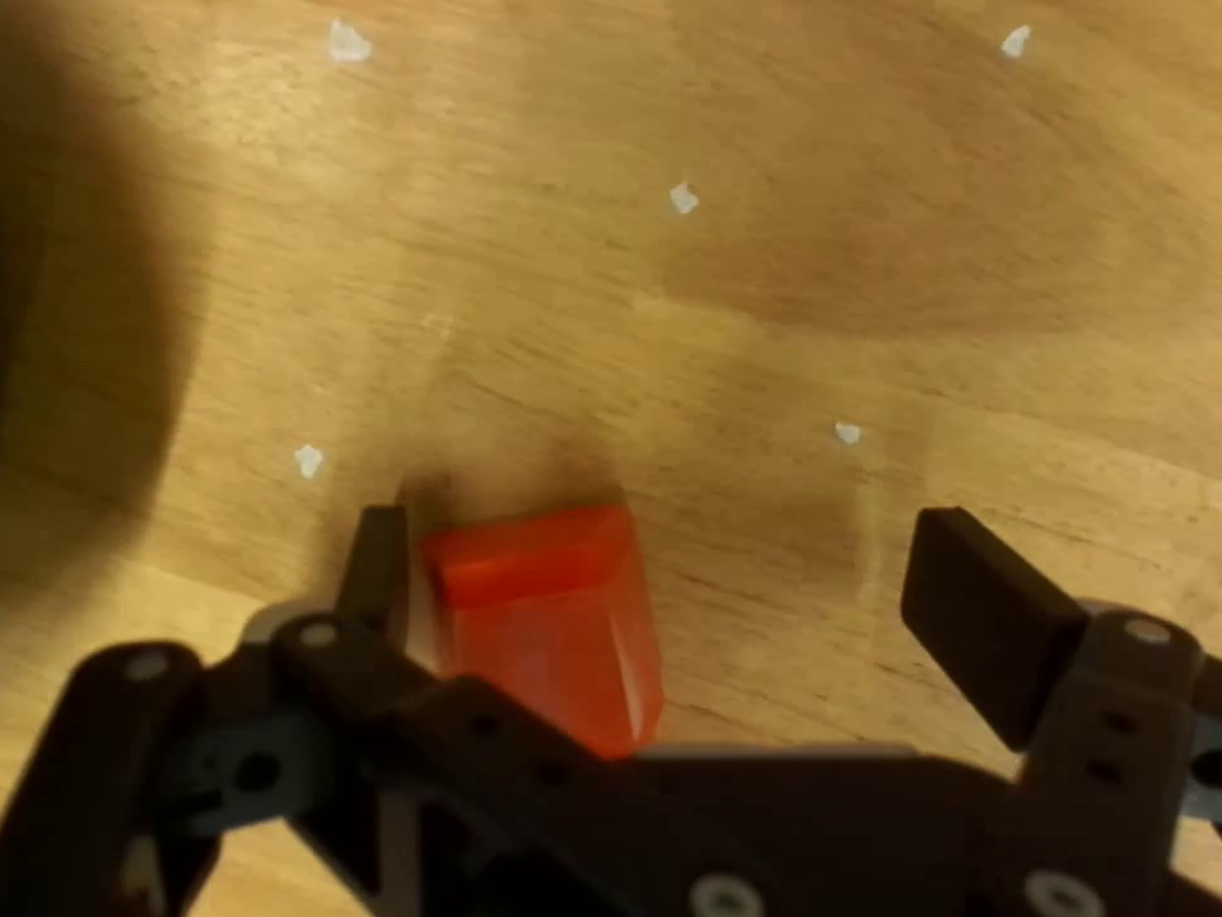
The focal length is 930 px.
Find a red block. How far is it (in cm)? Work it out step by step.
Location: (554, 637)
Edges: (439, 657), (654, 622)
Apparent size = √((654 - 439)² + (657 - 622)²) = 218 px
Actual size ≈ 3.6 cm
Depth = focal length × actual size / apparent size = 930 × 3.6 / 218 = 15.4 cm
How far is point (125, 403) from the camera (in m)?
0.170
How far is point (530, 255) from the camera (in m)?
0.163
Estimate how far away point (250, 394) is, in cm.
16.9
